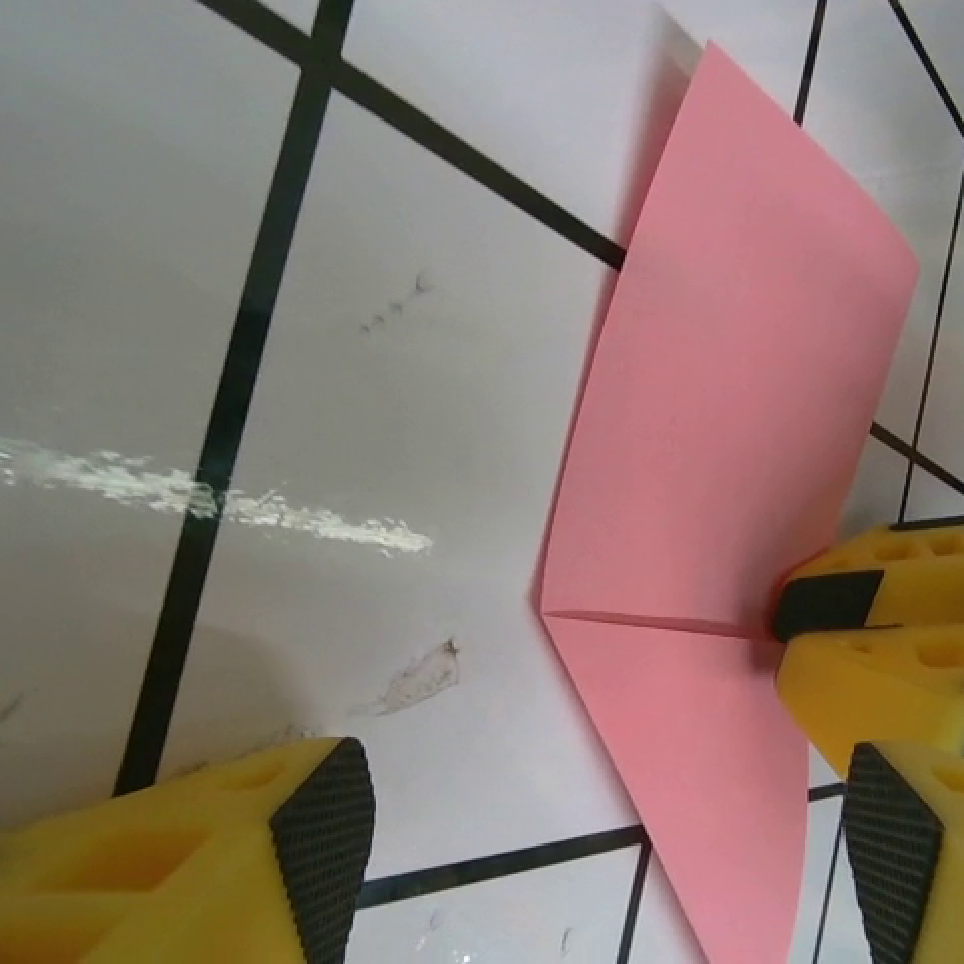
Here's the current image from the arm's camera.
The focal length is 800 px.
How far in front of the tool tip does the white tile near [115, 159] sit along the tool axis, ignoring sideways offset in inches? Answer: 0.5 inches
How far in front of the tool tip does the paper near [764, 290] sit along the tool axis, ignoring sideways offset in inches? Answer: 3.6 inches
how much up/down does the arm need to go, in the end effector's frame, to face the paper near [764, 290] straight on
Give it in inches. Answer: 1.4 inches up
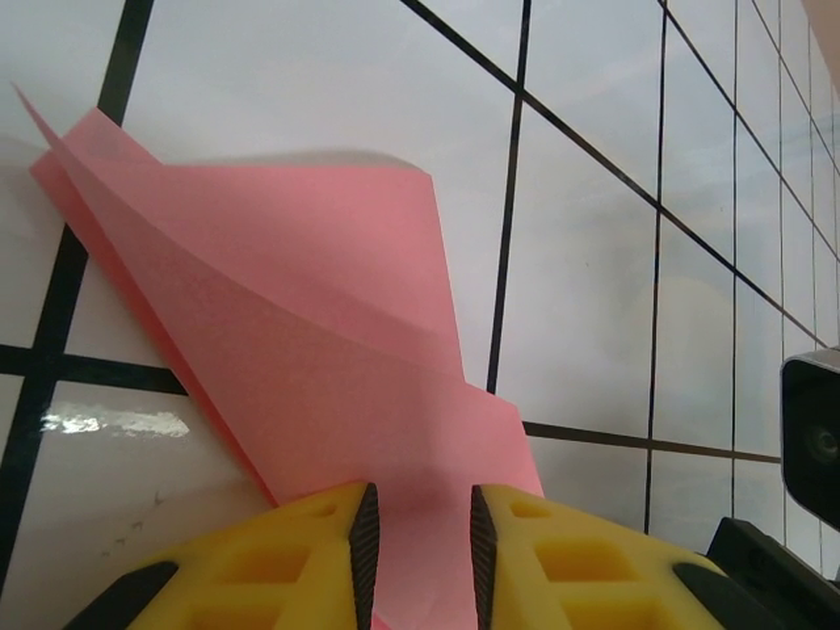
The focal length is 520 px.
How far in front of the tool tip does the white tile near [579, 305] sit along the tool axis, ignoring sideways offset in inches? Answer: 3.5 inches
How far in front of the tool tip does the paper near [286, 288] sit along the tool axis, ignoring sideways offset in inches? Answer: 0.7 inches
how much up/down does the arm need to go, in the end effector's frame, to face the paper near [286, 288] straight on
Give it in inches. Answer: 1.4 inches up
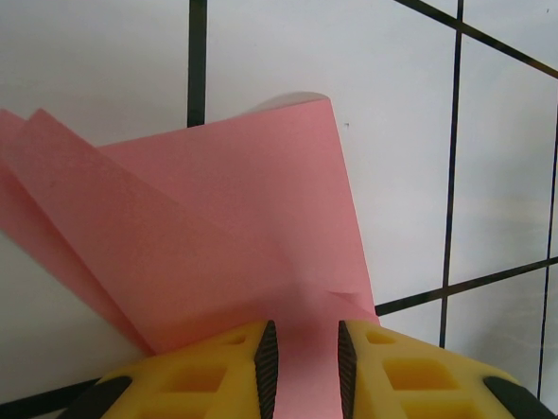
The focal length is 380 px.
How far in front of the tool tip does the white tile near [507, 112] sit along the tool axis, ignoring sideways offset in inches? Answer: 3.8 inches
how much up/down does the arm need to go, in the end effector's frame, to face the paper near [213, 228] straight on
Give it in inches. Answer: 1.1 inches up
